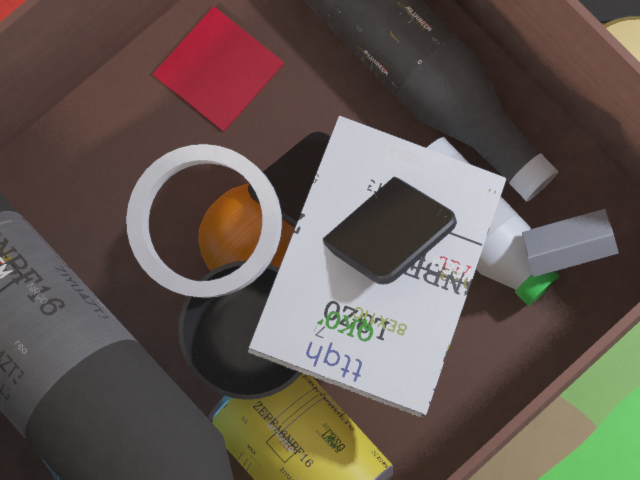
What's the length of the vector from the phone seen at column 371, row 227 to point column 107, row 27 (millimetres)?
Estimated: 250 mm.
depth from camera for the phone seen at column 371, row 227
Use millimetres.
I'd say 1074 mm.
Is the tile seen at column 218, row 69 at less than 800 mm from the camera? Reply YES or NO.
NO
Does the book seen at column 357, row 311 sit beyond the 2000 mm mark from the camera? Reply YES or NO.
NO
